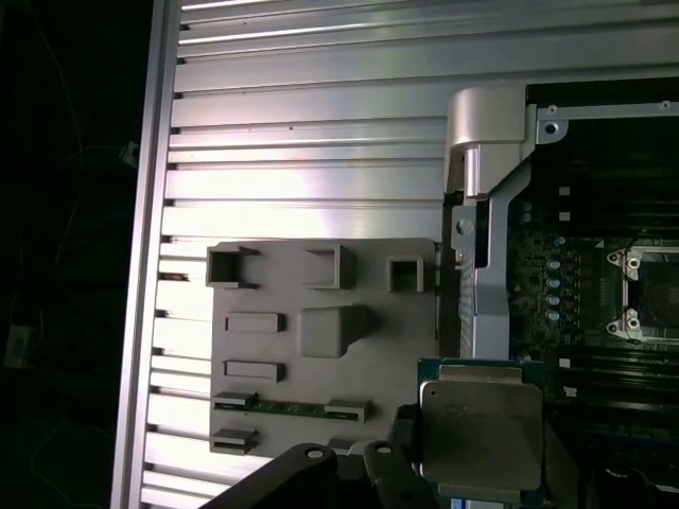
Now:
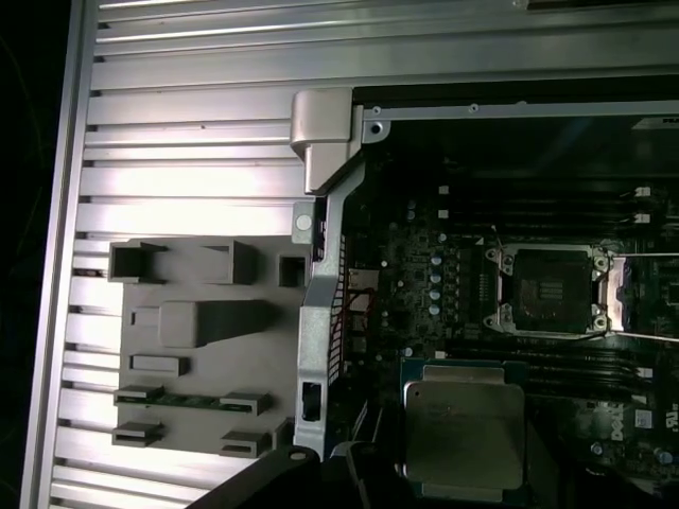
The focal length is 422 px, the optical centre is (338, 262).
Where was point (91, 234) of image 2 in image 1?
[175, 238]
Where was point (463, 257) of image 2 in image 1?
[583, 260]
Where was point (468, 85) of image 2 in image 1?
[656, 81]
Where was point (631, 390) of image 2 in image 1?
out of view
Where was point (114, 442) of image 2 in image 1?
[212, 449]
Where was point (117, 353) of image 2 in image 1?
[207, 359]
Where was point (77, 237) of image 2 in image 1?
[163, 240]
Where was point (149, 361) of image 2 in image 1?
[244, 367]
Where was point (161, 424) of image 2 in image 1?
[256, 431]
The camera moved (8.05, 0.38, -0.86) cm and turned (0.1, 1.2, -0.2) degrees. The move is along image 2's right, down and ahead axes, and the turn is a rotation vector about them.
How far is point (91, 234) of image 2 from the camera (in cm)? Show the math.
Same point in image 1: (175, 238)
Lens distortion: small
Without the rotation = (175, 238) rotated by (-0.1, -1.2, 0.2) degrees = (165, 238)
Shift in x = 165 − 91 = 74 px
Pixels from centre = 165 − 338 = -173 px
Depth = (focal length × move right − pixels from centre × move ahead) / shift = (422 × 8.05 − (-173) × (-0.86)) / 74 = (3397.1 − 148.78) / 74 = 3248.32 / 74 = 43.9 cm
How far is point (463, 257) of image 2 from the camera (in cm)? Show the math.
Same point in image 1: (583, 260)
Lens distortion: small
Without the rotation = (583, 260) rotated by (-0.1, -1.2, 0.2) degrees = (571, 262)
Shift in x = 571 − 463 = 108 px
Pixels from centre = 571 − 338 = 233 px
Depth = (focal length × move right − pixels from centre × move ahead) / shift = (422 × 8.05 − 233 × (-0.86)) / 108 = (3397.1 − (-200.38)) / 108 = 3597.48 / 108 = 33.3 cm
